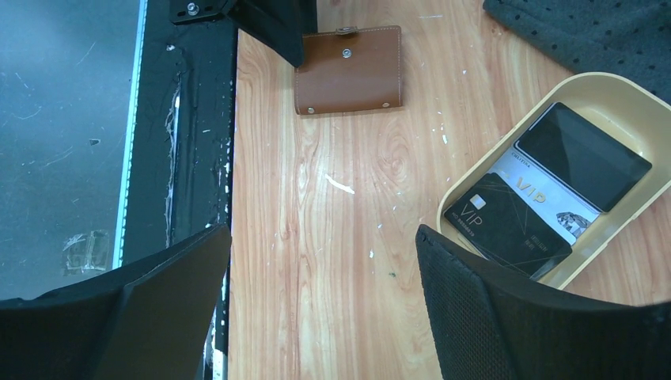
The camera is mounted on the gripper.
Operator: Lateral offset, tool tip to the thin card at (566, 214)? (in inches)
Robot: 7.7 in to the right
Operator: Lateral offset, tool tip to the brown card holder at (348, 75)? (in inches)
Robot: 0.8 in to the right
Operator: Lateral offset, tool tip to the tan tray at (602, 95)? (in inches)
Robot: 8.9 in to the right
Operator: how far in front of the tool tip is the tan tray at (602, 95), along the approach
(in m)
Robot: 0.154 m
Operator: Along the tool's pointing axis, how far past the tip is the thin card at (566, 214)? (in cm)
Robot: 8.0 cm
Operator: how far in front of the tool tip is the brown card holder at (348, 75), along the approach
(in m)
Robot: 0.210 m
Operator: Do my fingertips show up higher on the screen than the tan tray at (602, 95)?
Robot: no
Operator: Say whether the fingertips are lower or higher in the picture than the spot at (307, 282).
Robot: higher
